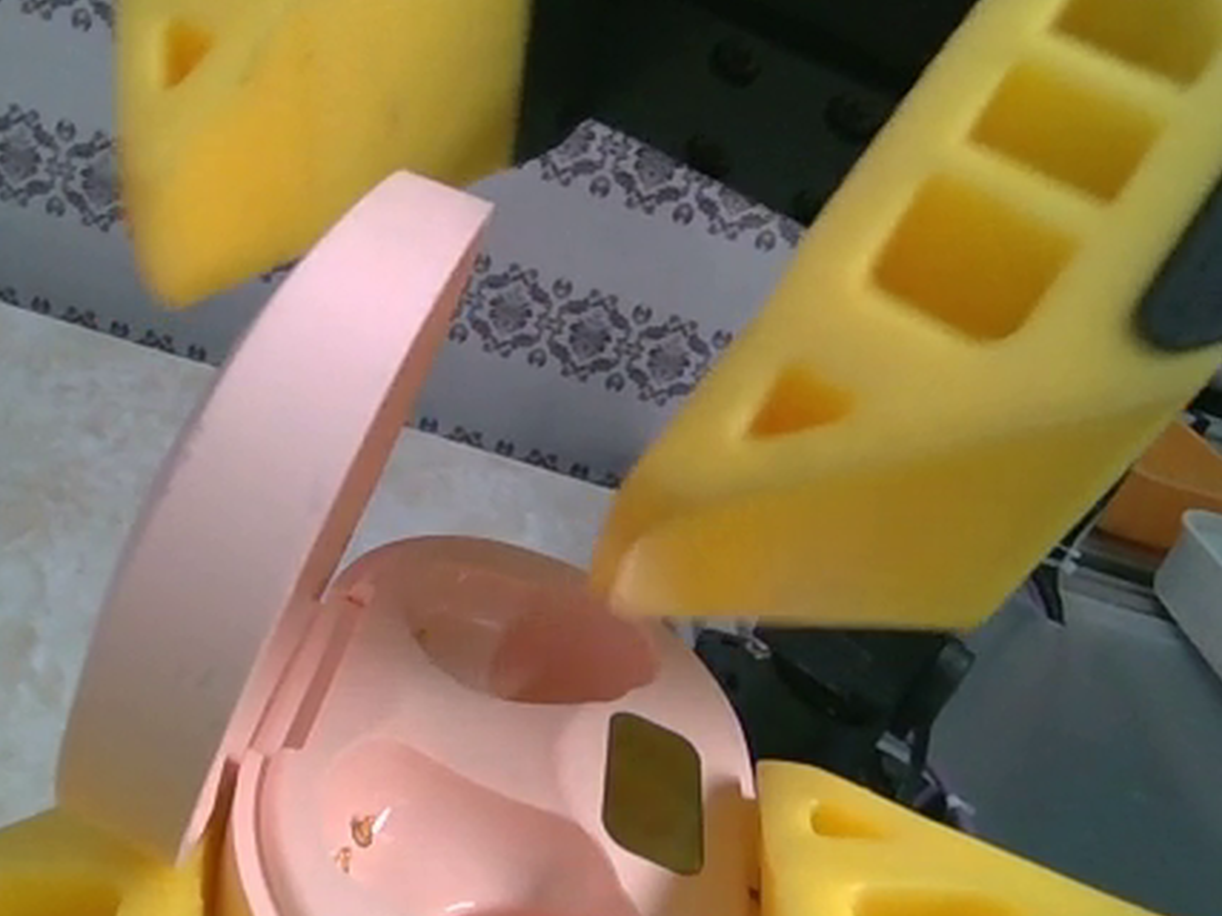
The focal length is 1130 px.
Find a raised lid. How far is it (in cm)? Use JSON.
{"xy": [284, 496], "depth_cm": 6.7}
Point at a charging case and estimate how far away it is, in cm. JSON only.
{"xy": [502, 871], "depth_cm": 8.0}
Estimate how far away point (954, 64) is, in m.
0.079
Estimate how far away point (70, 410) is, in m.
0.659
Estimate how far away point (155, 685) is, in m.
0.066
